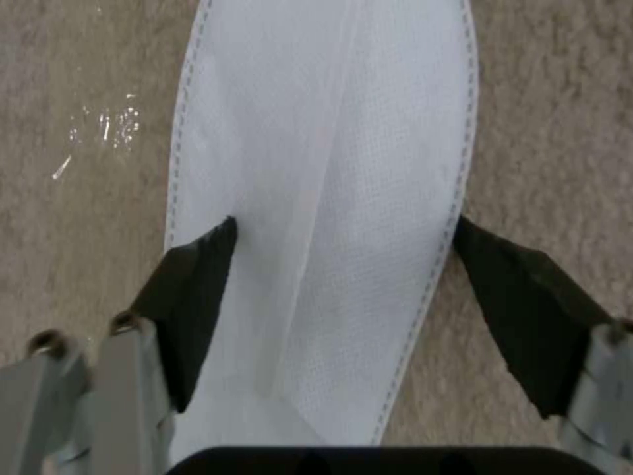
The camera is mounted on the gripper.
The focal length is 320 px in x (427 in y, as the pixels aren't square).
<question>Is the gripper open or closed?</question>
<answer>The gripper is open, with its fingers spread apart.</answer>
<question>How much is the distance from the spot at column 222, row 111 to the spot near column 323, row 164, in meters? Round it. Return JSON.</question>
<answer>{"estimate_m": 0.05}</answer>
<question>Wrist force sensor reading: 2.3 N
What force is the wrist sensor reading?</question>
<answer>2.3 N</answer>
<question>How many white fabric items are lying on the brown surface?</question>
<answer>Just one</answer>
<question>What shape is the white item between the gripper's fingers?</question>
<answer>It is long and flat with curved sides.</answer>
